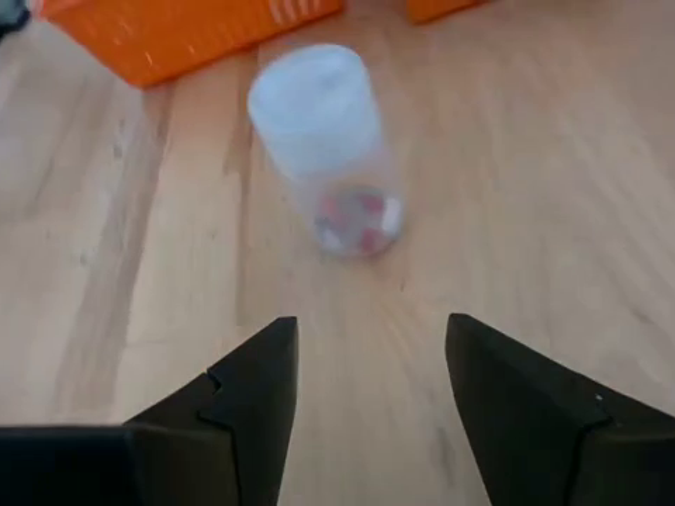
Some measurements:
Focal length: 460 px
### Which object lies further away from the lens, the spot at (322, 413) or the spot at (485, 391)?
the spot at (322, 413)

### Which object lies further away from the lens, the spot at (383, 99) or the spot at (640, 218)?
the spot at (383, 99)

### Looking at this photo, what's the depth of the spot at (2, 356)?
19.1 centimeters

### Tell me the distance from the viewpoint to the spot at (456, 100).
20.3 centimeters

### Please tell me the depth of the spot at (253, 137) as seen from the camera.
22.7 centimeters

### Kindly provide the distance between the spot at (383, 99) and the spot at (485, 391).
16.6 centimeters

